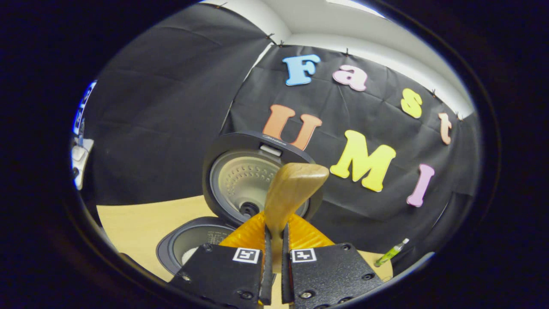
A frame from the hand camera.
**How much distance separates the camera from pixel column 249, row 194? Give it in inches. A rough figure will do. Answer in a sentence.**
The camera is separated from pixel column 249, row 194 by 10 in.

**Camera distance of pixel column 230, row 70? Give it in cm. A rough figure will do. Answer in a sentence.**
Pixel column 230, row 70 has a depth from the camera of 66 cm.

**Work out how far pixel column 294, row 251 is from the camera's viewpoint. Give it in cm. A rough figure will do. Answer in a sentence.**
The z-distance from the camera to pixel column 294, row 251 is 6 cm.

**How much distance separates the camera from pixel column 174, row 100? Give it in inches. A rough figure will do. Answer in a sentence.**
Looking through the camera, pixel column 174, row 100 is about 21 in away.

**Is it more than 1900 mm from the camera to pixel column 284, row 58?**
no

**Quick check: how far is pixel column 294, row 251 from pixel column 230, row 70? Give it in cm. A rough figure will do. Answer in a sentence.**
A string stretched from pixel column 294, row 251 to pixel column 230, row 70 would measure 94 cm.

